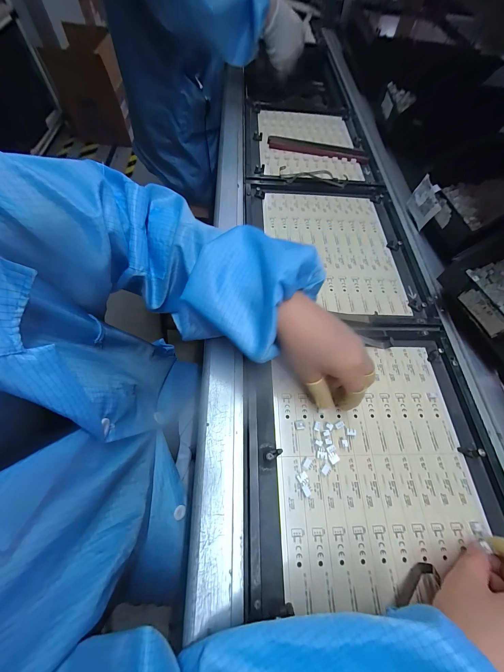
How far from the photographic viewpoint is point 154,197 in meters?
0.291

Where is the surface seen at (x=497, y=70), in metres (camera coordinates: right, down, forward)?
(0.473, -0.512, 0.487)

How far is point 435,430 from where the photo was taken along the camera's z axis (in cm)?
29.2

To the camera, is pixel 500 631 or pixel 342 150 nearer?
pixel 500 631

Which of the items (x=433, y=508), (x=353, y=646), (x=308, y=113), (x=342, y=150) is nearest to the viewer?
(x=353, y=646)

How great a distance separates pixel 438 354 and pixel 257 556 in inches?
12.36

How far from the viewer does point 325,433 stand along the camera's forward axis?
0.276 meters

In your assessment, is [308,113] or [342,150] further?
[308,113]

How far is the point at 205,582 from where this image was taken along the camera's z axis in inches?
8.49

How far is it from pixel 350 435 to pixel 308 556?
120 millimetres

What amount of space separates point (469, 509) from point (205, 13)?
0.817 meters

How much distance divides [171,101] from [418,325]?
84.5 cm

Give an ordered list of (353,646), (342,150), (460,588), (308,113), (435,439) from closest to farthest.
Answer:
(353,646)
(460,588)
(435,439)
(342,150)
(308,113)

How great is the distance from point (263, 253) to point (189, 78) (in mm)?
712

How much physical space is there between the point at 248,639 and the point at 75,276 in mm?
318

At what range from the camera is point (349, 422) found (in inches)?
11.47

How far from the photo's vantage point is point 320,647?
0.544 feet

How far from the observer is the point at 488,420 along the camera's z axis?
29.8 centimetres

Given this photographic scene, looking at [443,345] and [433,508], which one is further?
[443,345]

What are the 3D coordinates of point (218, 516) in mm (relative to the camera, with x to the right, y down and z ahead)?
(-31, 169, 237)

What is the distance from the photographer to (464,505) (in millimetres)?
260

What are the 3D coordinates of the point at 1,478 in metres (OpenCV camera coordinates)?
(-0.161, 0.092, 0.163)

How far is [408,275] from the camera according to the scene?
398mm
